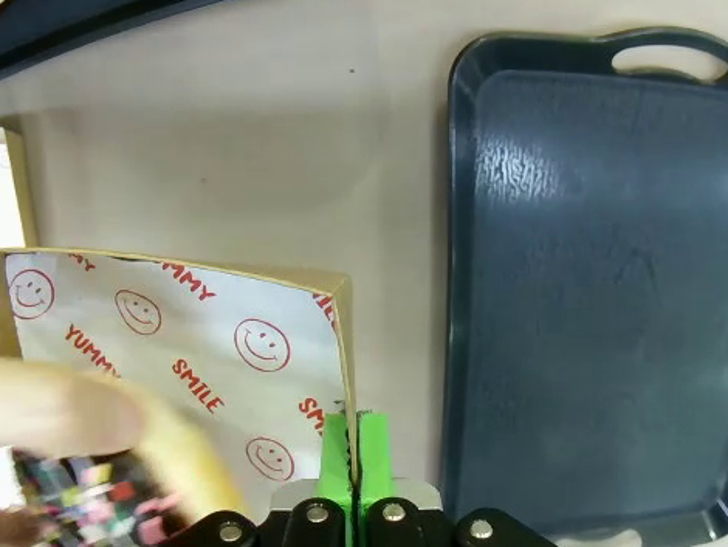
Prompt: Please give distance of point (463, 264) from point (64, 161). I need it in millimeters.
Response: Around 266 mm.

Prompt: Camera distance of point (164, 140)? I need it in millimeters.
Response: Around 326 mm.

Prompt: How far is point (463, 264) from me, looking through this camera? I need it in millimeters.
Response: Around 339 mm.

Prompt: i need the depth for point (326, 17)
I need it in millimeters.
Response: Around 303 mm.

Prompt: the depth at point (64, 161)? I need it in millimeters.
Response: Around 329 mm.

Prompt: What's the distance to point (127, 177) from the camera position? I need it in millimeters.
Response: Around 333 mm.

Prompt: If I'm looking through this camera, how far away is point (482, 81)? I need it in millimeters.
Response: Around 309 mm.

